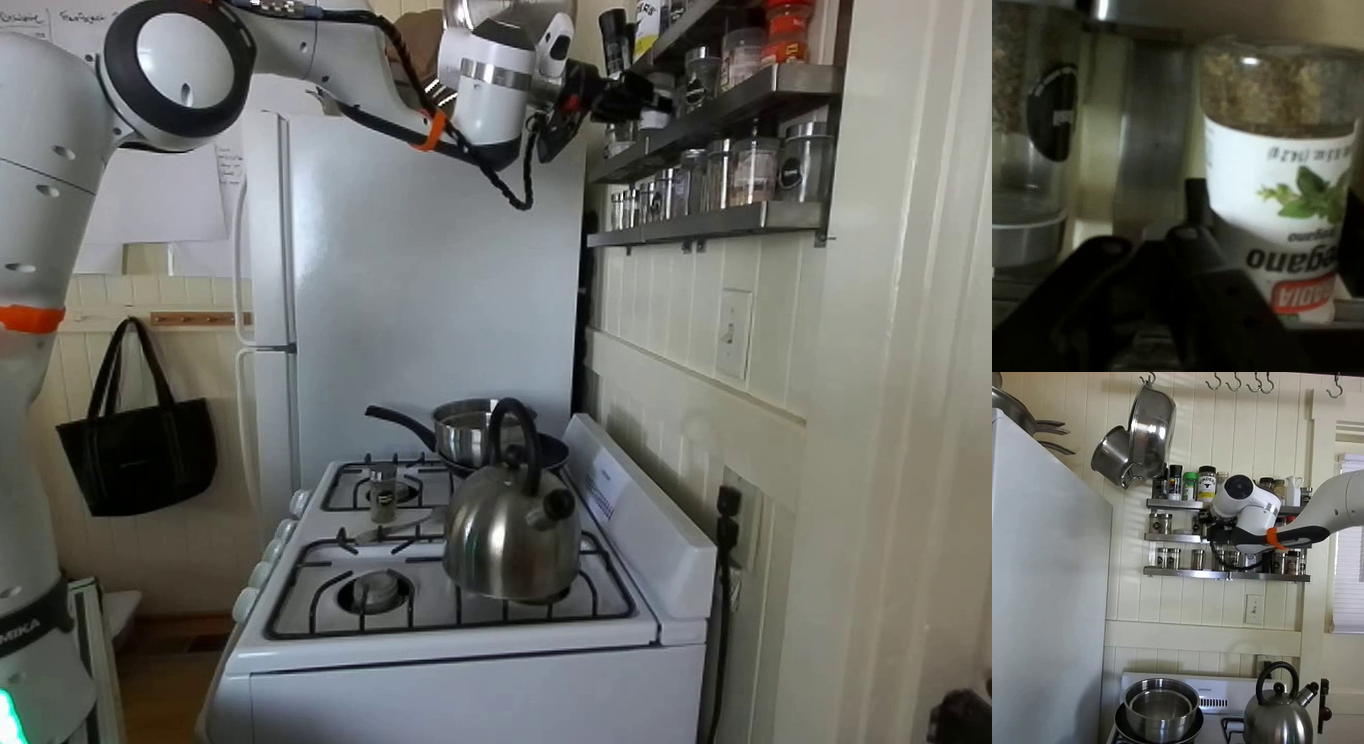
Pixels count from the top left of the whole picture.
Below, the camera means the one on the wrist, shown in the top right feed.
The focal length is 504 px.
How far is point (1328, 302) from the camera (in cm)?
14.5
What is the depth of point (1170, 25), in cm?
10.7
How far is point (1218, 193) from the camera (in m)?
0.14
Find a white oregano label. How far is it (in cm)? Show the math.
Pixel: (1269, 175)
Opposite edges: (1218, 215), (1341, 228)
Apparent span = sqrt((1341 - 1218)^2 + (228 - 215)^2) = 124 px
Real span ≈ 3.3 cm
Distance = focal length * real span / apparent span = 504 * 3.3 / 124 = 13.4 cm
